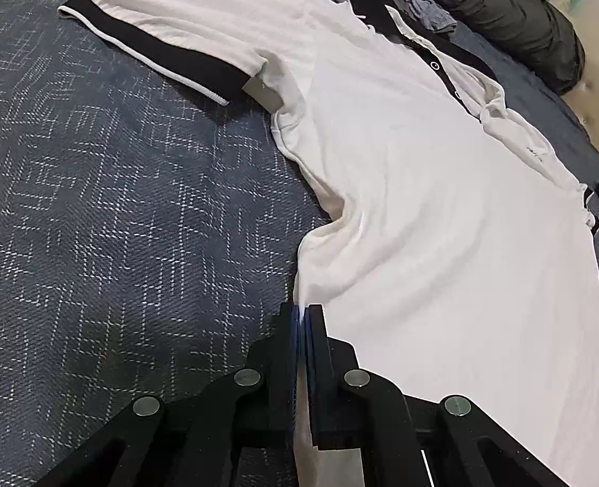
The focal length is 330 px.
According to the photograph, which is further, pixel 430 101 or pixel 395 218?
pixel 430 101

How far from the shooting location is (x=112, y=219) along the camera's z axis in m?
0.108

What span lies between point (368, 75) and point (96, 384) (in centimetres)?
25.1

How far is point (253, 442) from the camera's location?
0.065 meters

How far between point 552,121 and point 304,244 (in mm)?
871

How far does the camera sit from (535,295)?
0.205 m

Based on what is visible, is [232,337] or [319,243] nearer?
[232,337]

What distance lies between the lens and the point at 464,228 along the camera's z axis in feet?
0.665

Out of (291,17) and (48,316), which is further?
(291,17)

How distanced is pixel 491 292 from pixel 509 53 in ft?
3.437

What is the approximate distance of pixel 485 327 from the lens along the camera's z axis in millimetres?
175

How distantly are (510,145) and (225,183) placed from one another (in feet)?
1.163

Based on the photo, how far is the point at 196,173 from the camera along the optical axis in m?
0.133

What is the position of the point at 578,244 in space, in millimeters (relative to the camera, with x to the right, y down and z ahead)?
(363, 7, 311)

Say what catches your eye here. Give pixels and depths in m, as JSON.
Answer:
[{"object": "white polo shirt", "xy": [403, 181], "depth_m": 0.191}, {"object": "bed", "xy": [32, 181], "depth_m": 0.096}, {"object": "dark rolled duvet", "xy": [509, 18], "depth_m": 0.667}]

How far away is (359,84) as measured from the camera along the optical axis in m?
0.210

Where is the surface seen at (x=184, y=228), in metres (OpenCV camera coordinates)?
(-0.045, -0.006, 0.122)

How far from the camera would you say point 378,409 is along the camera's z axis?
0.065m
